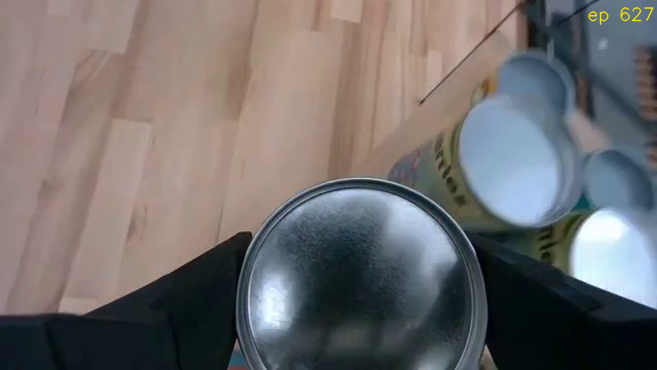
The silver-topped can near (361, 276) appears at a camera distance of 10 centimeters.
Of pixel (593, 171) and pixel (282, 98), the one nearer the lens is pixel (593, 171).
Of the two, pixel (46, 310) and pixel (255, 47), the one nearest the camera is pixel (46, 310).
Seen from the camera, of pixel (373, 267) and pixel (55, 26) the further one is pixel (55, 26).
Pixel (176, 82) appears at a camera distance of 39 centimeters.
